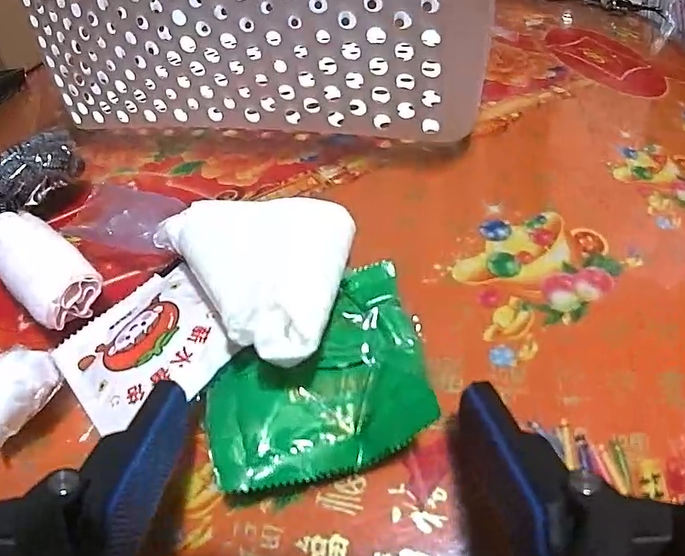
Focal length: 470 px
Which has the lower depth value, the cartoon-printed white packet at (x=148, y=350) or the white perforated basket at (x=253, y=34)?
The cartoon-printed white packet, I think.
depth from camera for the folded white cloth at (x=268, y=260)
Close to 13.6cm.
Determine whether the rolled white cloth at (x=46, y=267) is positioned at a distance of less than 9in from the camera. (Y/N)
Y
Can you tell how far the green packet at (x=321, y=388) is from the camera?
The camera is 12.4cm from the green packet at (x=321, y=388).
